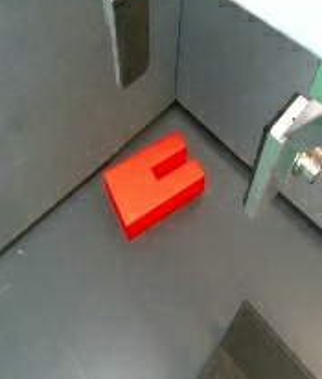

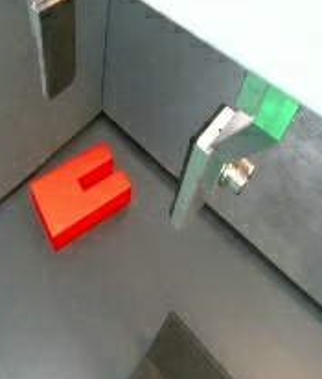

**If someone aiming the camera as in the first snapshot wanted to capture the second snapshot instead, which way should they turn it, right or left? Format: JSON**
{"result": "right"}

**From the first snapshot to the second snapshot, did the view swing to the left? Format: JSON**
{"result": "no"}

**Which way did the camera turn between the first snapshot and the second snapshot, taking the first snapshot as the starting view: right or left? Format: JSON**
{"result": "right"}

